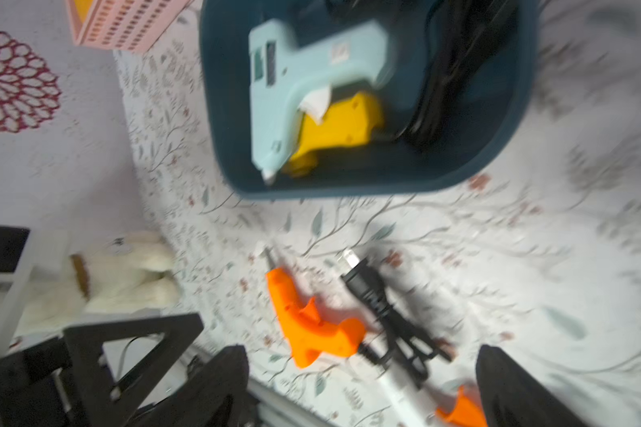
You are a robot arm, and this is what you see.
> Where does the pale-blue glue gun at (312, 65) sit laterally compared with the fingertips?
left: 3.5 centimeters
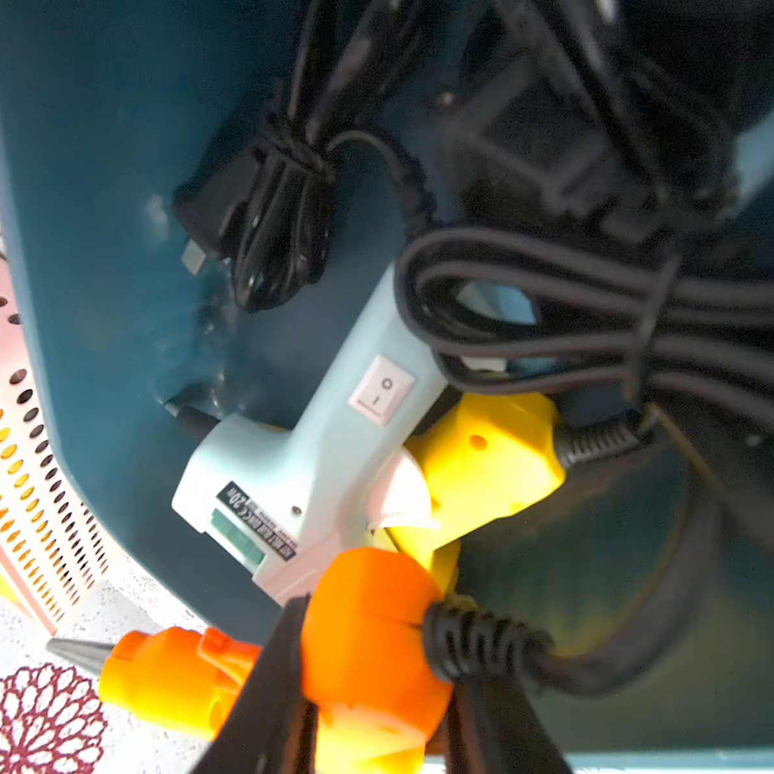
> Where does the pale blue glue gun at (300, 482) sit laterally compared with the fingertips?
left: 2.2 centimeters
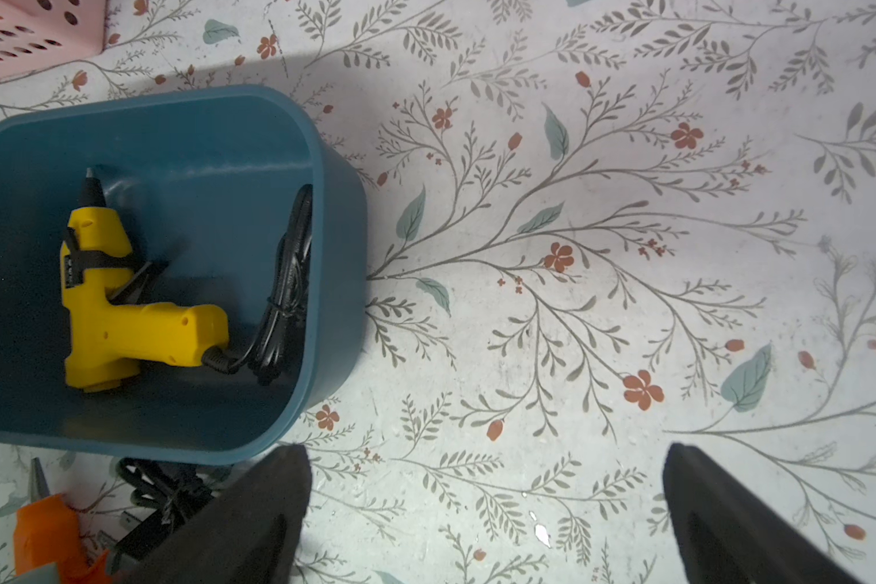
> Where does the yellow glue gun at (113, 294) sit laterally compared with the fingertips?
left: 23.6 centimeters
